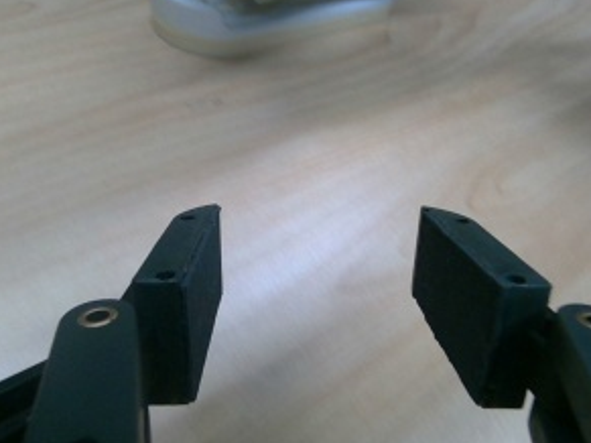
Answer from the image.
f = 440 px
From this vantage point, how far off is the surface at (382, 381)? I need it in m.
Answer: The depth is 0.138 m.
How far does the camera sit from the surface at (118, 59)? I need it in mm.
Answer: Depth: 212 mm.
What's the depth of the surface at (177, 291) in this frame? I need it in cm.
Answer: About 7.1 cm.
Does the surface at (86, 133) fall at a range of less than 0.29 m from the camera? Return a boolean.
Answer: True
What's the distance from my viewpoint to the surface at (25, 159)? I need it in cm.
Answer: Estimated at 16.3 cm.
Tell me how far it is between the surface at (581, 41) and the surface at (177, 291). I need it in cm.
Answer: My estimate is 37.0 cm.
